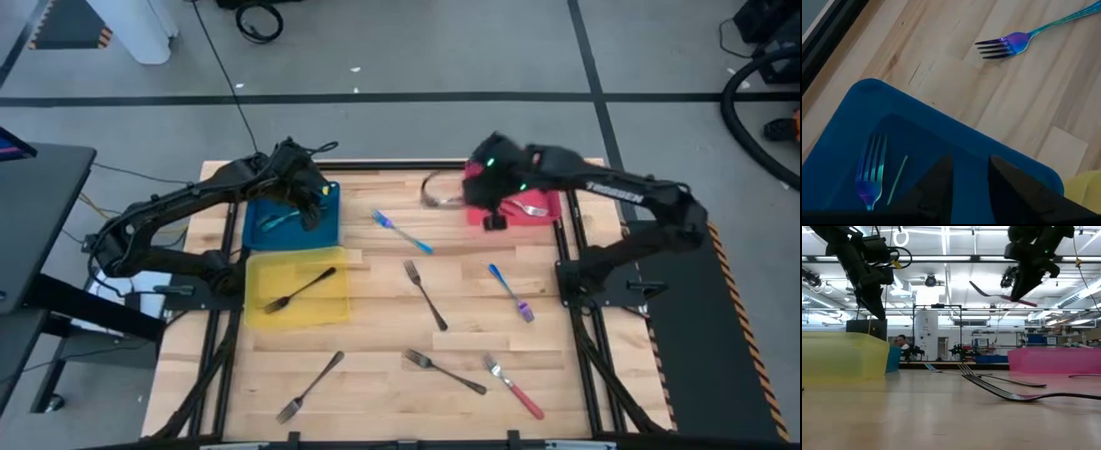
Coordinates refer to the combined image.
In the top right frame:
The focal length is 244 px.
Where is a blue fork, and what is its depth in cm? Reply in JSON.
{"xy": [869, 173], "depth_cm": 23.1}
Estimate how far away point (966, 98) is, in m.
0.263
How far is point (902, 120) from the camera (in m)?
0.255
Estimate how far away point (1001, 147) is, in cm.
18.5
